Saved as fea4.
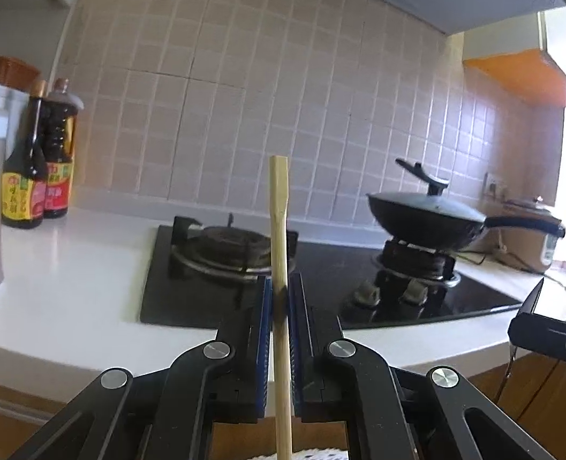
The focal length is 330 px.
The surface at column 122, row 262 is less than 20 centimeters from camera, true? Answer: No
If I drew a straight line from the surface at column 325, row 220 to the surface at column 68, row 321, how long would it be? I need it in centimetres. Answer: 73.6
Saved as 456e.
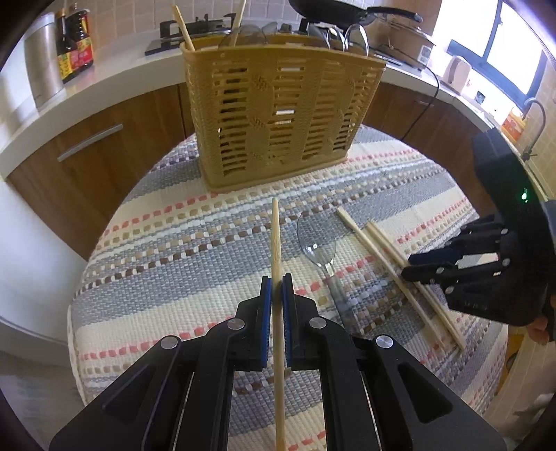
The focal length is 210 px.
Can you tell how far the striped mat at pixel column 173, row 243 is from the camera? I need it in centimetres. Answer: 18.0
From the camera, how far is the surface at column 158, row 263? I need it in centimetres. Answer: 16.8
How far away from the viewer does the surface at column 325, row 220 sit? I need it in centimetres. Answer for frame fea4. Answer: 91.7
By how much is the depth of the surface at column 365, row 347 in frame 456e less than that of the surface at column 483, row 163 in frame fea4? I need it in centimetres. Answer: 100.4
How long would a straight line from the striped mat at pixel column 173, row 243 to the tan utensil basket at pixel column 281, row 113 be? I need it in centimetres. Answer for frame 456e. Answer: 14.9
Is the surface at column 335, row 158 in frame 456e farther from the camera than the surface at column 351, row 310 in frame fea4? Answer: No
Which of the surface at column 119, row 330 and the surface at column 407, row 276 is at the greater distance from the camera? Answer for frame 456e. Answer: surface at column 407, row 276
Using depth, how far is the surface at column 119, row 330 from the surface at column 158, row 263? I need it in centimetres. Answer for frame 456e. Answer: 7.4
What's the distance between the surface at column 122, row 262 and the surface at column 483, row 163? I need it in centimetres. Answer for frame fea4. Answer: 121.7
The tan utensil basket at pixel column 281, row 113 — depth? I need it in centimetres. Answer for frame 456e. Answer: 15.9
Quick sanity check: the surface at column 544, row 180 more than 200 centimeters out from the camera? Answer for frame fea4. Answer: No
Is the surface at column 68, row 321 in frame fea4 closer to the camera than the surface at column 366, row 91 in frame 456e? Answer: No
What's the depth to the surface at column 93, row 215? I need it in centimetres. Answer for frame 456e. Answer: 34.5
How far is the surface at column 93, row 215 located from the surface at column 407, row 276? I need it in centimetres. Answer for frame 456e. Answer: 56.8
